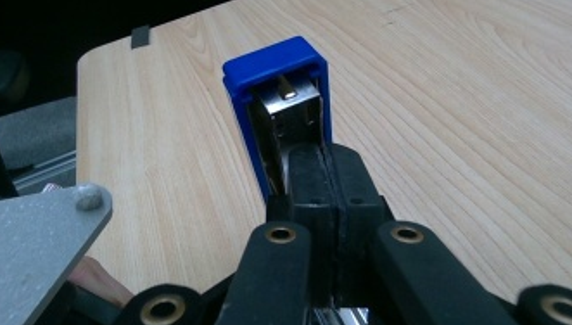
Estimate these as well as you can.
### What distance is pixel (521, 94) from the camera at, in centimeters?
25.6cm

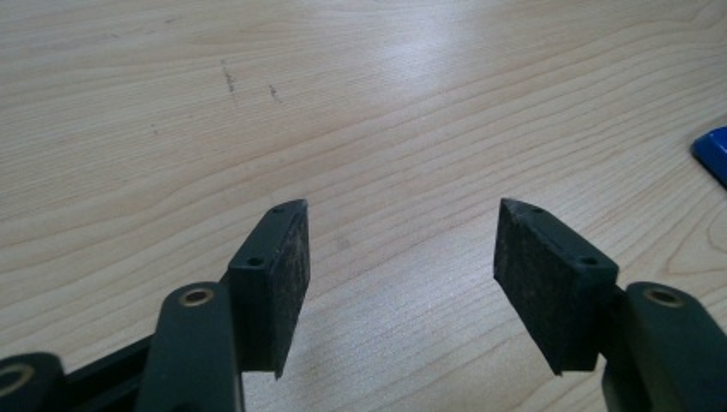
### What distance is pixel (302, 30) from the camera at, in centimeters?
23.7cm

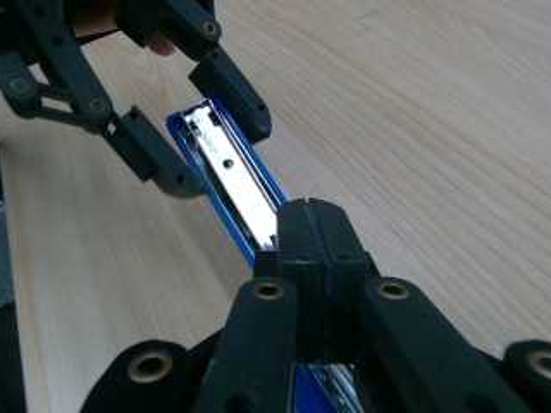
### What distance is pixel (159, 67) from the camera at, in centimeters?
31.7cm

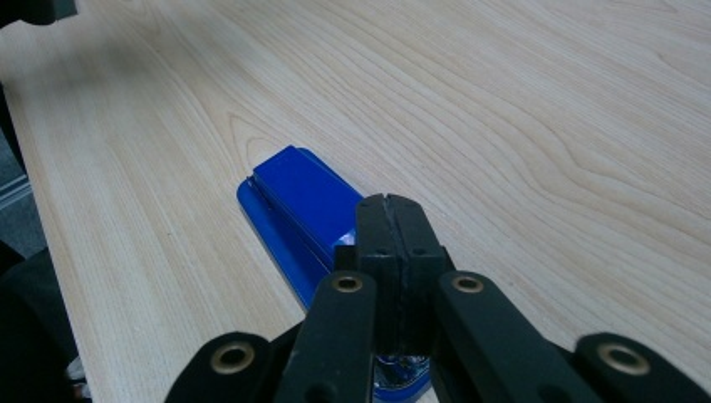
### What distance is pixel (425, 257) from the camera at, in centimeters?
7.7cm

